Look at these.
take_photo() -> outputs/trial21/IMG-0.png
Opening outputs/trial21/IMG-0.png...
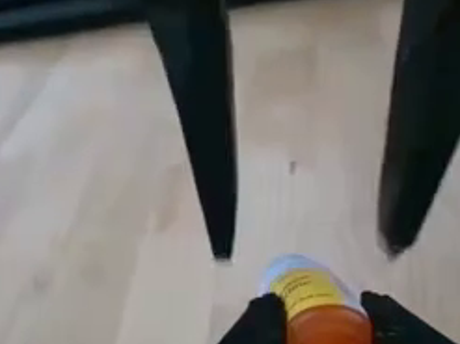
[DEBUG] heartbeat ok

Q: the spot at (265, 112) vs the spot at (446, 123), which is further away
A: The spot at (265, 112)
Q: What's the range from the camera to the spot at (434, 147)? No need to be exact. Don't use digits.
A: Thirteen centimetres
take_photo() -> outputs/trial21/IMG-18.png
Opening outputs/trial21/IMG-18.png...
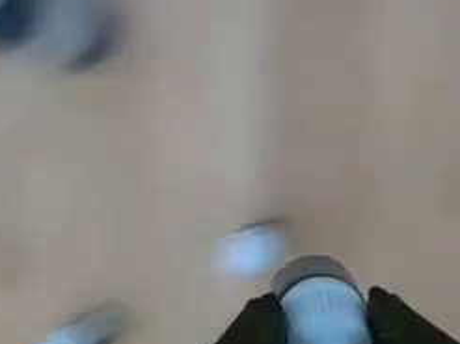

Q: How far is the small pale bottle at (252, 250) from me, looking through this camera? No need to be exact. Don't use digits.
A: Twenty-three centimetres
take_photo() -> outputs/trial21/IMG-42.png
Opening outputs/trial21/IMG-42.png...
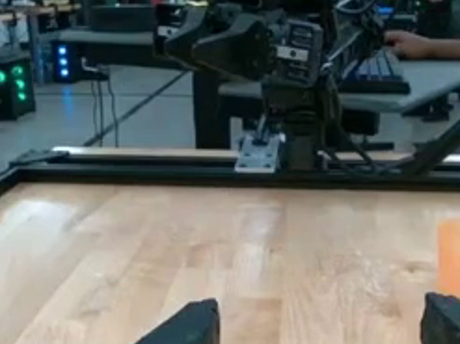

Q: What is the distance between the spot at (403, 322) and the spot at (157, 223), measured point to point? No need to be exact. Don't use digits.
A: Twenty-nine centimetres
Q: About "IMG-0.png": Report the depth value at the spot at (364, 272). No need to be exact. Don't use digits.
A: Twenty-eight centimetres
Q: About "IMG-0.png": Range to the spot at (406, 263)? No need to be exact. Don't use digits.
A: Twenty-eight centimetres
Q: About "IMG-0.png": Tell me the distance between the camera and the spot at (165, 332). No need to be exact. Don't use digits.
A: Twenty-nine centimetres
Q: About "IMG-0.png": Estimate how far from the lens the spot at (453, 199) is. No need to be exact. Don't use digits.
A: Thirty centimetres
